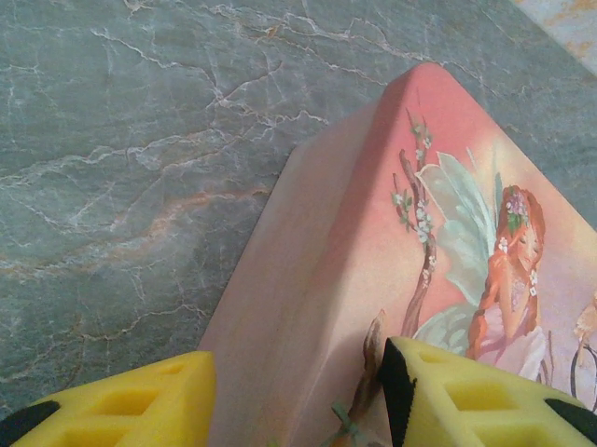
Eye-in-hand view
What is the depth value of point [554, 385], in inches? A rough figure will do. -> Roughly 5 inches.
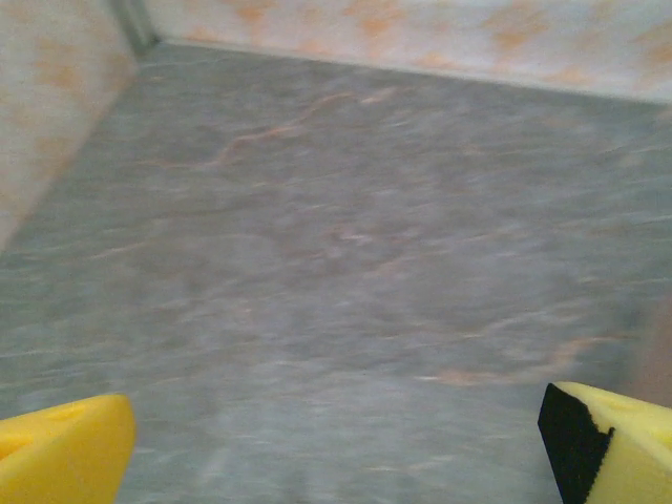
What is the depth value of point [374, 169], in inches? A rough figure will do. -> Roughly 15 inches.
